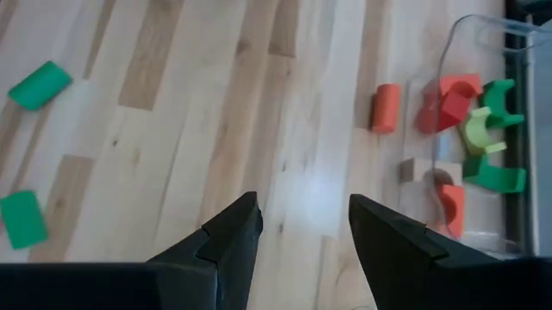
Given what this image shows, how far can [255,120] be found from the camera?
14.65 inches

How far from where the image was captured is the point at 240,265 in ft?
0.250

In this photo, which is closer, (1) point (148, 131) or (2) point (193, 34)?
(1) point (148, 131)

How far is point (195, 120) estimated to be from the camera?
36.4cm

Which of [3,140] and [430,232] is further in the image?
[3,140]

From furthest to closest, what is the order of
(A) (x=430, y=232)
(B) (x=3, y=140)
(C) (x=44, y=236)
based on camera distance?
(B) (x=3, y=140) → (C) (x=44, y=236) → (A) (x=430, y=232)

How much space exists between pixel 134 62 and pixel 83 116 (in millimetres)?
96

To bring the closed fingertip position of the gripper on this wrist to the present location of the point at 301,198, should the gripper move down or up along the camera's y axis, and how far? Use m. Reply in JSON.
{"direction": "down", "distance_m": 0.034}

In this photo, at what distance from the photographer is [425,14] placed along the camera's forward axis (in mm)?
431

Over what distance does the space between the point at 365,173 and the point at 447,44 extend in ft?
0.806

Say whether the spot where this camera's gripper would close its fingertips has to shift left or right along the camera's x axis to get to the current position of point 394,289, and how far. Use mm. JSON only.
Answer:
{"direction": "right", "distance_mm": 20}

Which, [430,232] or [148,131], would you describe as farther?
[148,131]

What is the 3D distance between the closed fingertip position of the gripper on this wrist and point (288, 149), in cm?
26.0

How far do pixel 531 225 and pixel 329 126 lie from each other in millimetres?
289

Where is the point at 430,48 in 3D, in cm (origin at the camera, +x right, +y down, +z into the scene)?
(22.7, -16.4, 41.9)

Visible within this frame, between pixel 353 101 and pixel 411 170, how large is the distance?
0.397ft

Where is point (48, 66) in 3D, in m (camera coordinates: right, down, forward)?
(-0.277, -0.109, 0.333)

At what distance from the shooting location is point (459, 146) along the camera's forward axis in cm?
38.9

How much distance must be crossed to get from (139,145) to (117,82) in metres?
0.092

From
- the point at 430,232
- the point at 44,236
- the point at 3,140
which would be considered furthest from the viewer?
the point at 3,140

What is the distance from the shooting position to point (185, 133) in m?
0.360

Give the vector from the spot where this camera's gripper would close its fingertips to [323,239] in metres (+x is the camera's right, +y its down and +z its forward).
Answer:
(0.043, 0.084, 0.239)

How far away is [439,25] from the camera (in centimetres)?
43.0

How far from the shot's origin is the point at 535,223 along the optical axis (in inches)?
14.16

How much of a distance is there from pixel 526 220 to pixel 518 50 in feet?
0.833

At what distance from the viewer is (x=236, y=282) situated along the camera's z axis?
0.240 feet

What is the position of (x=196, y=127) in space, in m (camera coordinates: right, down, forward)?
(-0.108, -0.038, 0.362)
